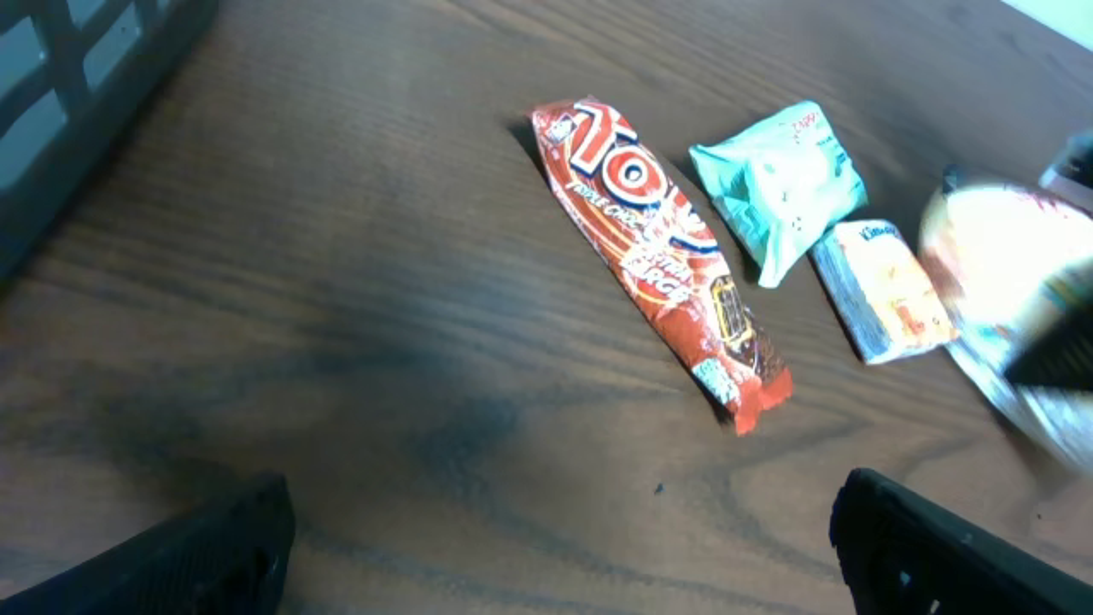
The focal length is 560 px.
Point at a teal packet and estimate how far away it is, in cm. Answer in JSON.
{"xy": [784, 181], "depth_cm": 28.1}
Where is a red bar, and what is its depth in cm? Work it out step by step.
Pixel: (658, 257)
Edge pixels: (549, 104), (778, 404)
Size in the image = sqrt((778 - 549)^2 + (404 - 104)^2) = 377 px
Physical size: about 16.3 cm
Distance = focal length * physical size / size in the image = 560 * 16.3 / 377 = 24.2 cm
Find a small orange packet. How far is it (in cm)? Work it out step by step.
Pixel: (882, 292)
Edge pixels: (845, 222), (914, 354)
Size in the image = sqrt((914 - 845)^2 + (354 - 222)^2) = 149 px
Physical size: about 7.5 cm
Distance = focal length * physical size / size in the image = 560 * 7.5 / 149 = 28.2 cm
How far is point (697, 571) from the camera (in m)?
0.207
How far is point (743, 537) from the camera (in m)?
0.221
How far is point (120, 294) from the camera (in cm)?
16.7
